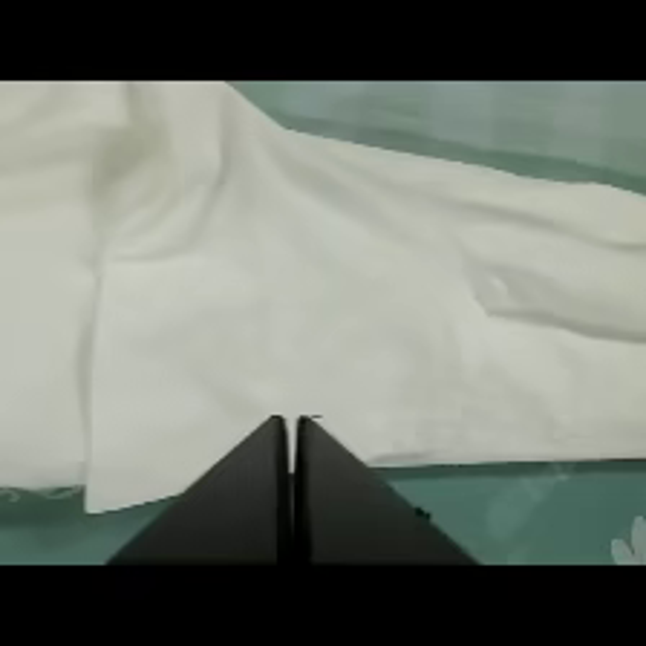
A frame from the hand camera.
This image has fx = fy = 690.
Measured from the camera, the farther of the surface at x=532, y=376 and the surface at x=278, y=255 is the surface at x=532, y=376.
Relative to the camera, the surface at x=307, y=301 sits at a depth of 32 centimeters.
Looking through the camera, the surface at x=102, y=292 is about 28 centimeters away.
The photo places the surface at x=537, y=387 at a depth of 39 centimeters.
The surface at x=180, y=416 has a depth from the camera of 30 centimeters.
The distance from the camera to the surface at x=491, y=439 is 38 centimeters.
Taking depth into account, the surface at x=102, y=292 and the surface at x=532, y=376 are 24 centimeters apart.
